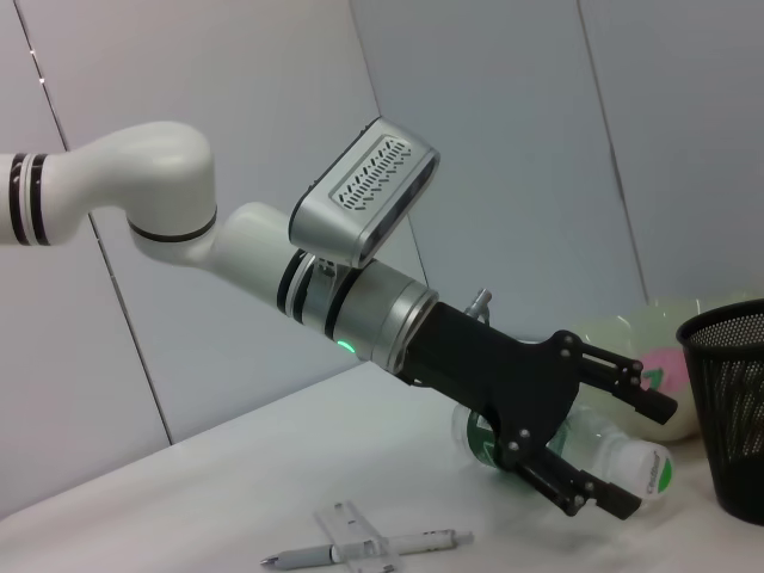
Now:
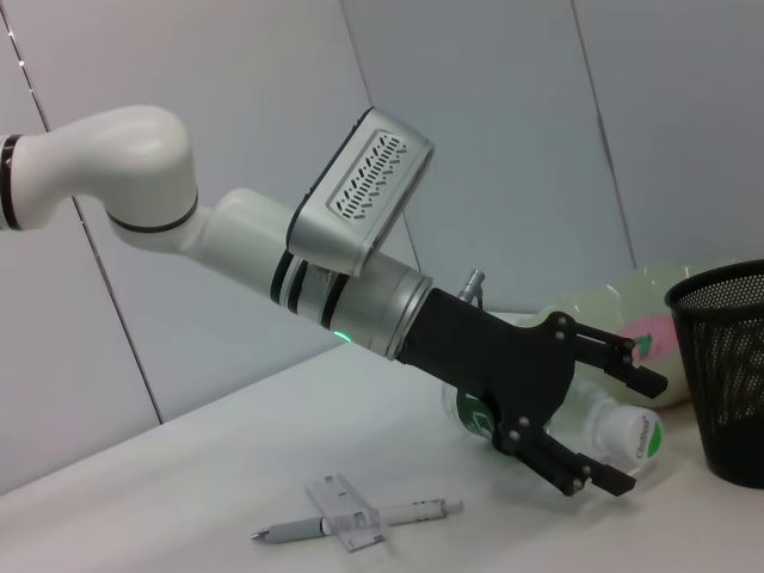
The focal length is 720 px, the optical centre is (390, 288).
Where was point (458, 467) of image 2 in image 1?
[468, 496]
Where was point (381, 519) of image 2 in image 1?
[391, 549]
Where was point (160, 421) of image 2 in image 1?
[170, 442]
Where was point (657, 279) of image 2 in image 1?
[668, 312]
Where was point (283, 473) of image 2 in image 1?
[292, 497]
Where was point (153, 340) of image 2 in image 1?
[164, 360]
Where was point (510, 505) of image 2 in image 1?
[519, 537]
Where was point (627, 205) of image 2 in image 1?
[638, 238]
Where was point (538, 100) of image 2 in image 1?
[551, 132]
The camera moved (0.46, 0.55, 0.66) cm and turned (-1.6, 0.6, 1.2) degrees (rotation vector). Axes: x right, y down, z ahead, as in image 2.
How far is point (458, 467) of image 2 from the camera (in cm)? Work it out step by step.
In image 1: (468, 496)
Lens distortion: small
Without the rotation = (468, 496) rotated by (1.6, -0.6, -1.2) degrees = (464, 473)
Shift in x = 464 - 458 = 6 px, too small to triangulate
Estimated depth: about 51.8 cm
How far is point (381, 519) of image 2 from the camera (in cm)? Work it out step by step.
In image 1: (391, 549)
Lens distortion: small
Without the rotation = (391, 549) rotated by (1.6, -0.6, -1.2) degrees = (389, 526)
Shift in x = 389 - 381 = 8 px, too small to triangulate
Estimated depth: about 46.5 cm
